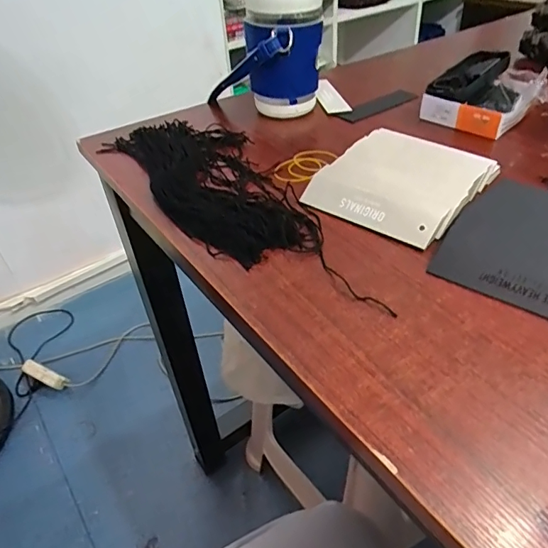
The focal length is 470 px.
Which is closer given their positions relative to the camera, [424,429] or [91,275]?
[424,429]

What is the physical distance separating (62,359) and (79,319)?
141mm

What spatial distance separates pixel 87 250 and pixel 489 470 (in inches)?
54.42

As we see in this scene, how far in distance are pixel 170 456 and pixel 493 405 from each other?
2.992ft

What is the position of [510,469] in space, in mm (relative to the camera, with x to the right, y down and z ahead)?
(118, 98, 234)

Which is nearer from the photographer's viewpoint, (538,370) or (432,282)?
(538,370)

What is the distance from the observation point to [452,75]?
56.9 centimetres

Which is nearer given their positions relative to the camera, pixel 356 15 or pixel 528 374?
pixel 528 374

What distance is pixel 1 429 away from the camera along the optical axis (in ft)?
3.531

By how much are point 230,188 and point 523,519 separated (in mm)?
350

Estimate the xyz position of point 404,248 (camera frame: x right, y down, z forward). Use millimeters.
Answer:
(106, -21, 380)

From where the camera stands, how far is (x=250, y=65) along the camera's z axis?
548mm

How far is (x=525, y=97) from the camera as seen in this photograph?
542 mm

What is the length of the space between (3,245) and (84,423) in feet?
1.719

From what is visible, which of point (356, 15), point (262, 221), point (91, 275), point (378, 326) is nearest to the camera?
point (378, 326)

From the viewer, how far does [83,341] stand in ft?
4.288

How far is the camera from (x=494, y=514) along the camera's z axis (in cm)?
21.8

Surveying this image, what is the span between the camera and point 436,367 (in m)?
0.287

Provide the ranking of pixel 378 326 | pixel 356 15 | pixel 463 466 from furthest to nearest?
pixel 356 15
pixel 378 326
pixel 463 466

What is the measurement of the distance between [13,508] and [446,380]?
41.77 inches

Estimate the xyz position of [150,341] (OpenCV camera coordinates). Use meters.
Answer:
(-0.343, 0.187, 1.300)

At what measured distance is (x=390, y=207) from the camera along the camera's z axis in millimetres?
398

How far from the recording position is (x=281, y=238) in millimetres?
386
